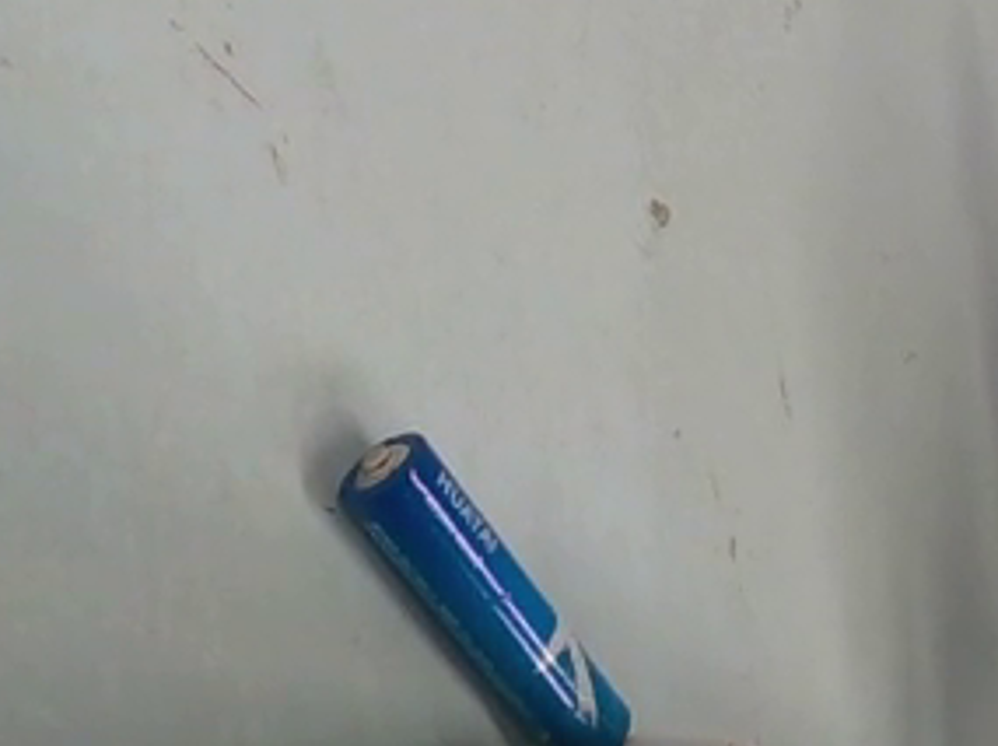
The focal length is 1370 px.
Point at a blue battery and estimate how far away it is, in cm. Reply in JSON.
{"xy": [407, 502], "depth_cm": 13.8}
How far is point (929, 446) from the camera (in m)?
0.250
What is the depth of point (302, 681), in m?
0.135
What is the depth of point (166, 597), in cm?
12.4
